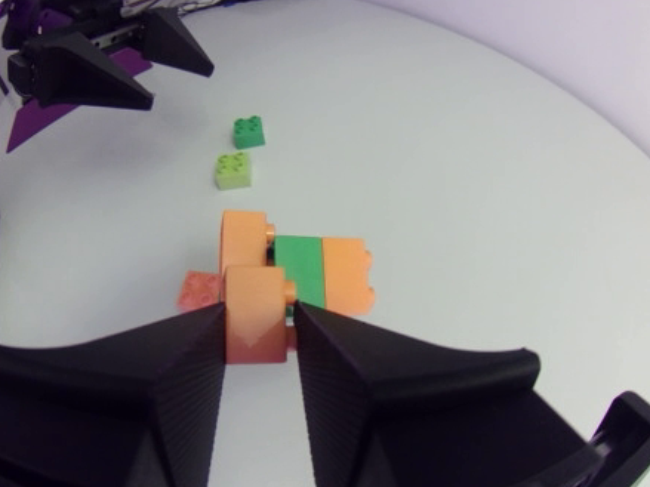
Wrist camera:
- the surface at (390, 67) depth from viewpoint (cm): 45.1
- viewer distance to the surface at (252, 70) (cm): 46.4
- the surface at (431, 246) camera range (cm): 27.2
